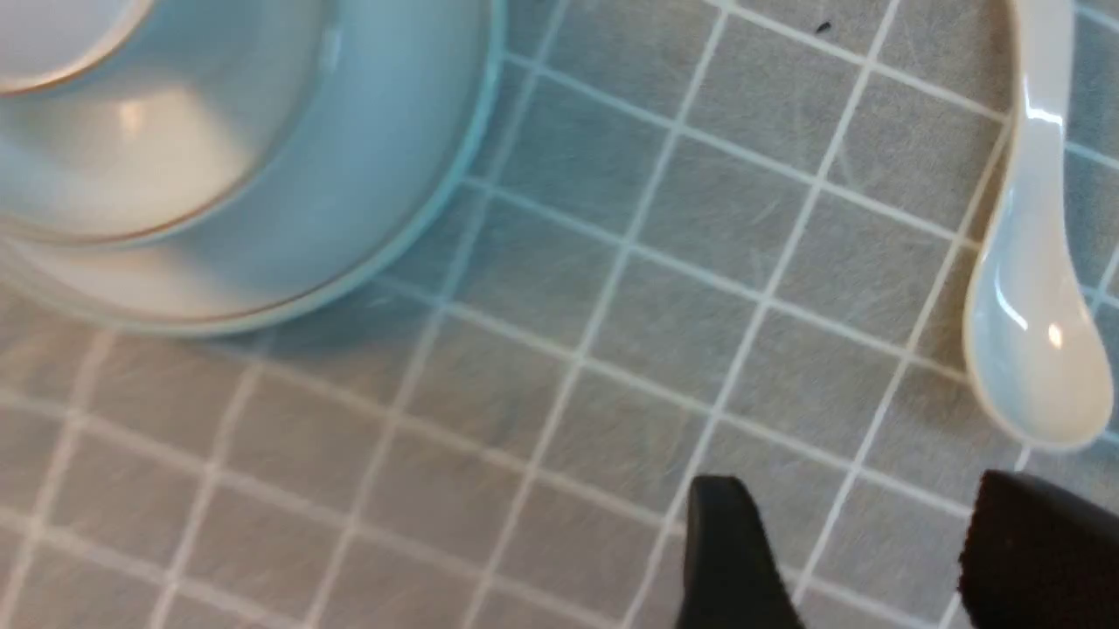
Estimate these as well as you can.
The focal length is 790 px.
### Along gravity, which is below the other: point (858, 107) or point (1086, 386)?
It's point (858, 107).

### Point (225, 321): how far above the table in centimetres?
Its height is 2.1cm.

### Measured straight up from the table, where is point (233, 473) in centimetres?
It's 0.0cm up.

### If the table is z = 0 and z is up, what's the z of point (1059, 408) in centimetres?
It's 2.1cm up.

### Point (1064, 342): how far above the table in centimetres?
Its height is 1.9cm.

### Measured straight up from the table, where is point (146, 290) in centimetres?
Its height is 1.6cm.

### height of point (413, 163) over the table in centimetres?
It's 1.5cm up.

